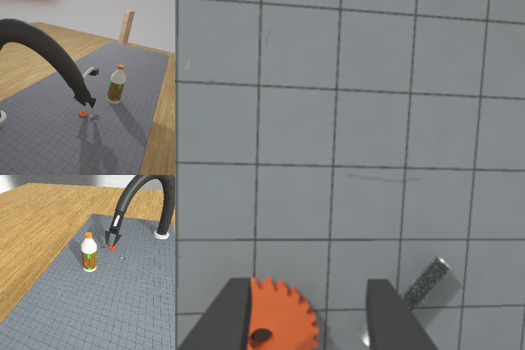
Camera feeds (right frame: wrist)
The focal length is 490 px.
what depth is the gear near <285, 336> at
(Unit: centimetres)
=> 16.3 cm.
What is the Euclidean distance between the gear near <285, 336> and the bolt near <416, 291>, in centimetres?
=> 4.7 cm.
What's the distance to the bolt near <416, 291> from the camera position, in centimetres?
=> 17.0 cm.
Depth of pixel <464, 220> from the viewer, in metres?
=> 0.180 m.
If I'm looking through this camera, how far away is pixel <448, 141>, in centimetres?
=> 17.5 cm.
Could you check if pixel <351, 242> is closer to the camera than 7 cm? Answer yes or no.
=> No.
